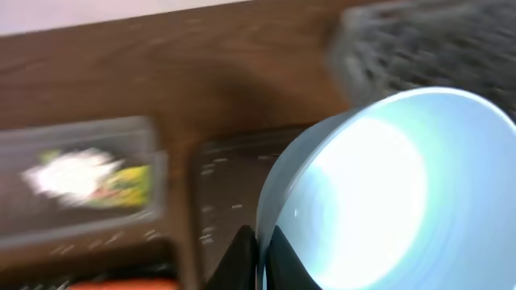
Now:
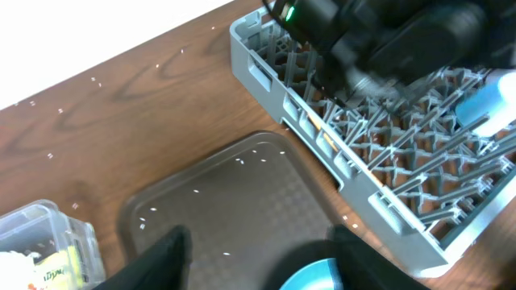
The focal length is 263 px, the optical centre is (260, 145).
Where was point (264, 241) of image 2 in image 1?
hidden
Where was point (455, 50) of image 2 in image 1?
moved
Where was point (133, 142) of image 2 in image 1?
[217, 92]
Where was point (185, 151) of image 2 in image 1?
[262, 117]
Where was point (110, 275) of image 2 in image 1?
[170, 204]
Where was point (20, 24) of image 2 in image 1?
out of view
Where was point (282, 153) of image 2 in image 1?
hidden
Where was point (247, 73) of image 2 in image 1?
[343, 63]
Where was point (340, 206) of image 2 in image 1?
hidden
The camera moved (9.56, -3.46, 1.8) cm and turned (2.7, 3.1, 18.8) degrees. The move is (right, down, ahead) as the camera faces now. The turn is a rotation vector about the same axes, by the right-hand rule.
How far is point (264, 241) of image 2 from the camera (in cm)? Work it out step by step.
Same point in image 1: hidden, so can't triangulate
Estimated depth: about 39.0 cm
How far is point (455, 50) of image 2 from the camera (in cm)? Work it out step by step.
Same point in image 1: it moved, so can't triangulate
Estimated depth: about 14.9 cm
